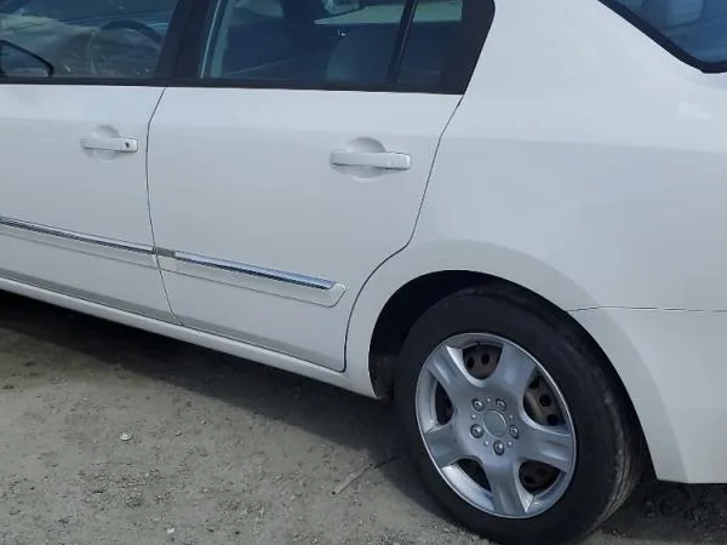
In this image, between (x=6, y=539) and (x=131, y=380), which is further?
(x=131, y=380)

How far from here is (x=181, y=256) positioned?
3892 mm

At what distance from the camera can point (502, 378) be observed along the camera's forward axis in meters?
3.24

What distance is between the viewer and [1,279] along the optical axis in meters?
4.67

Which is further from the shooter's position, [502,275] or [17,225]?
[17,225]

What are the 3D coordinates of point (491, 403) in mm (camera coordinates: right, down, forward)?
(330, 337, 3300)

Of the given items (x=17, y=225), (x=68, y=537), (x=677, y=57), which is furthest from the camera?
(x=17, y=225)

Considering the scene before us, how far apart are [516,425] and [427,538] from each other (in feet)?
1.48

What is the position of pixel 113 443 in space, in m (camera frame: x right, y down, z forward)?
(-0.79, 0.54, 4.13)

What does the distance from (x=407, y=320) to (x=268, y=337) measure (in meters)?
0.48

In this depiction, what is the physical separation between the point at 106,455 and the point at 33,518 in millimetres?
402

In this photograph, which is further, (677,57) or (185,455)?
(185,455)

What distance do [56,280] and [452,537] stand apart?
5.62 ft

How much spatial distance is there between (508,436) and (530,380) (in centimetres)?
19

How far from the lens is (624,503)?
11.3 ft

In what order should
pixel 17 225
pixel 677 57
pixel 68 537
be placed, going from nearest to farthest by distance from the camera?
pixel 677 57 → pixel 68 537 → pixel 17 225

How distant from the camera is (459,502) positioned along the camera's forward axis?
136 inches

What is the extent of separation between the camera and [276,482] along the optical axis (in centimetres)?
383

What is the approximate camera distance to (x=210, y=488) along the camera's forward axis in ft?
12.5

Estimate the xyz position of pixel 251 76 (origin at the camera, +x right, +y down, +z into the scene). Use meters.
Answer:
(-0.33, -0.57, 3.74)

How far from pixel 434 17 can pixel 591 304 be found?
0.91m

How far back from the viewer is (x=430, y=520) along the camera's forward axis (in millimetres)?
3577

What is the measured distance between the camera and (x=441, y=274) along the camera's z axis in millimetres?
3318
